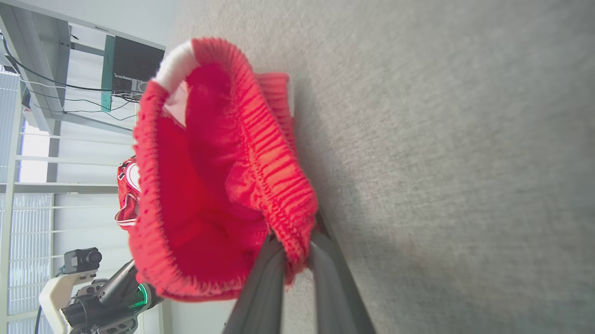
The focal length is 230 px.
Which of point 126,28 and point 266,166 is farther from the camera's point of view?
point 126,28

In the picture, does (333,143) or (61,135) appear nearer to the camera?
(333,143)

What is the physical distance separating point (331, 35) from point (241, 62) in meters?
0.04

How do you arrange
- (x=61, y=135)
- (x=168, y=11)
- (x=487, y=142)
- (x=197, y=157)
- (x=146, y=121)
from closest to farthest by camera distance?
(x=487, y=142)
(x=146, y=121)
(x=197, y=157)
(x=168, y=11)
(x=61, y=135)

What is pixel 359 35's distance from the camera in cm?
8.1

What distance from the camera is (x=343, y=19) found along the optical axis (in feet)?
0.28

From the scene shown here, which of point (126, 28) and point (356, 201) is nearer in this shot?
point (356, 201)

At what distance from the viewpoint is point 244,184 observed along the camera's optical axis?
105 mm

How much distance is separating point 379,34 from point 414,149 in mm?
41

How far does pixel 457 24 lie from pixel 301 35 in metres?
0.07

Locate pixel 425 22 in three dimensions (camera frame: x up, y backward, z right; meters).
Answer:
(0.048, -0.065, 0.037)

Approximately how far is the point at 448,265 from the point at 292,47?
0.11 m

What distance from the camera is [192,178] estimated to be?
106mm

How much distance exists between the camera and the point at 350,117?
8.7 centimetres

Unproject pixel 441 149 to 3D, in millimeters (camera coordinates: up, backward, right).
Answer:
(11, -66, 42)

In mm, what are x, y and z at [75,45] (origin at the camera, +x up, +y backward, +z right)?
(907, -1382, -1414)

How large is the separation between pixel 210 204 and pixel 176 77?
5.5 centimetres

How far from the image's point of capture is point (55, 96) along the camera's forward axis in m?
1.10

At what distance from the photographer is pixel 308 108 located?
103mm

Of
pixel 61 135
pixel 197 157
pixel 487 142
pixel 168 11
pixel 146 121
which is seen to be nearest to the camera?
pixel 487 142

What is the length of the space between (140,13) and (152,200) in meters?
0.92

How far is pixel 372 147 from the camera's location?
82 millimetres

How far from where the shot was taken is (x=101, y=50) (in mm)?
1475
